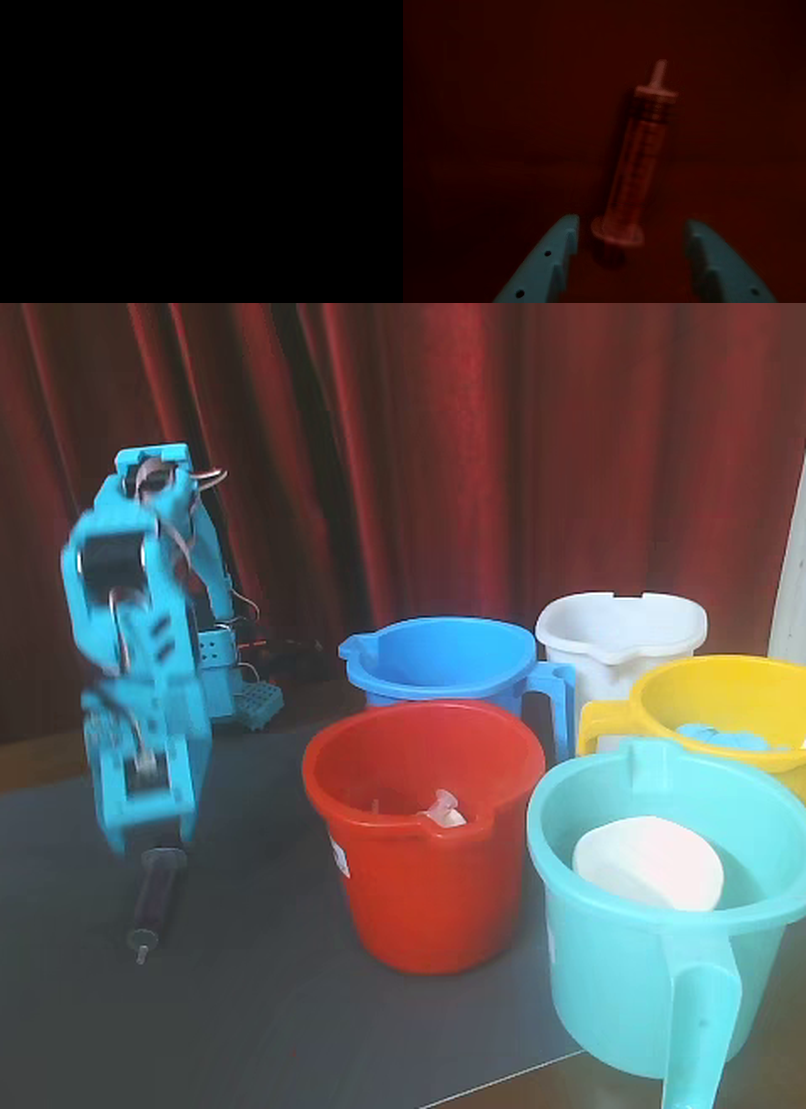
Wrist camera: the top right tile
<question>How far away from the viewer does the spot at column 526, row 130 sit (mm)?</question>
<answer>177 millimeters</answer>
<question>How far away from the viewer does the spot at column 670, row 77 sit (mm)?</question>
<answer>170 millimeters</answer>
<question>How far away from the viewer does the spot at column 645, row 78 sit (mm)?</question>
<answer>168 millimeters</answer>
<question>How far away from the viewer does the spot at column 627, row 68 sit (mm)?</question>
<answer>164 millimeters</answer>
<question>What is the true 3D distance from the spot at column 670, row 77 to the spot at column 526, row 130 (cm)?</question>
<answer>8.0 centimeters</answer>
